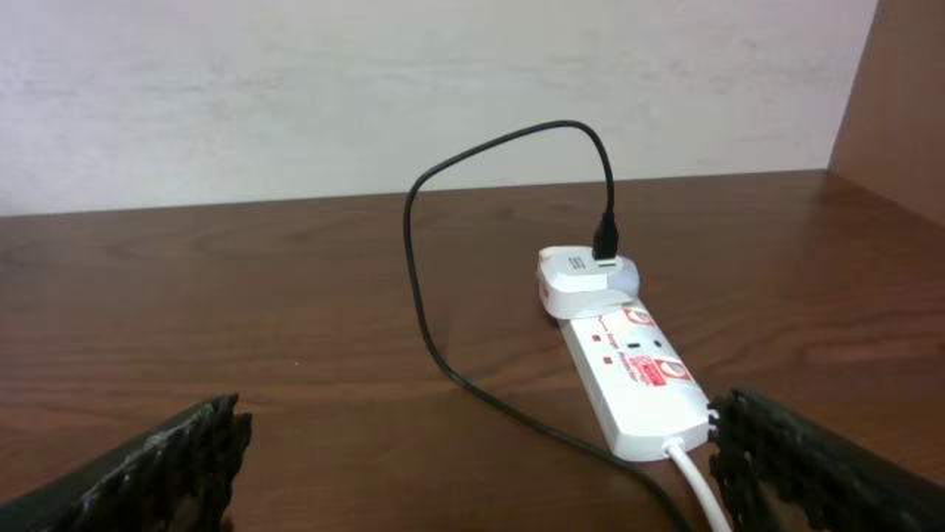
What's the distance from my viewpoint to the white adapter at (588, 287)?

Approximately 33.5cm.

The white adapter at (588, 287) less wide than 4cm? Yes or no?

No.

